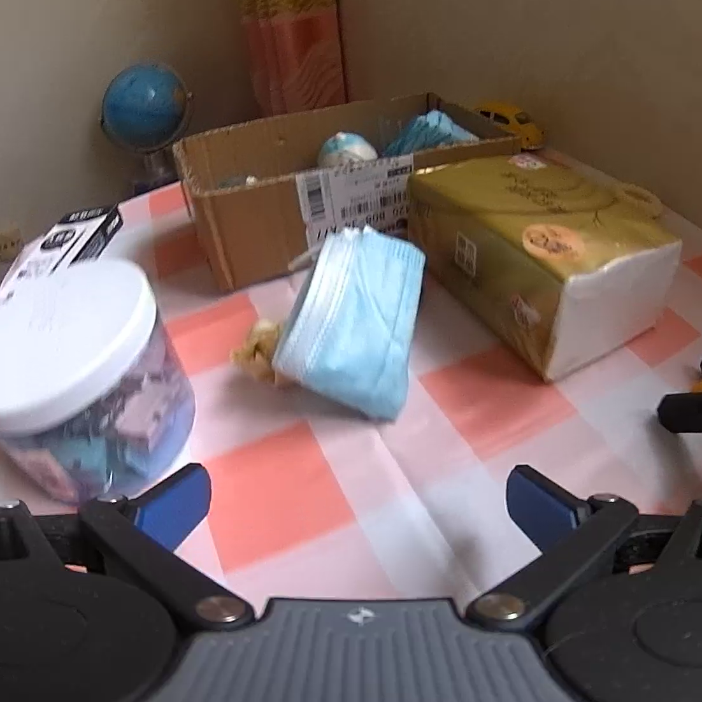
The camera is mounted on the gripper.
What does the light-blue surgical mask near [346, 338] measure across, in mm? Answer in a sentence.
The span of the light-blue surgical mask near [346, 338] from edge to edge is 52 mm.
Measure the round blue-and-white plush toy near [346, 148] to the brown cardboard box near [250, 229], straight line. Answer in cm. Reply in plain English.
Straight-line distance, the round blue-and-white plush toy near [346, 148] to the brown cardboard box near [250, 229]: 12.4 cm.
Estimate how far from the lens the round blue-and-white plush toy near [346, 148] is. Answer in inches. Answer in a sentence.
The round blue-and-white plush toy near [346, 148] has a depth from the camera of 13.3 in.
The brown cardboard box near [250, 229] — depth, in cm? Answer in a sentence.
The range from the camera to the brown cardboard box near [250, 229] is 26.3 cm.
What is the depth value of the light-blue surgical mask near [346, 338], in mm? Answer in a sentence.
The light-blue surgical mask near [346, 338] is at a depth of 192 mm.
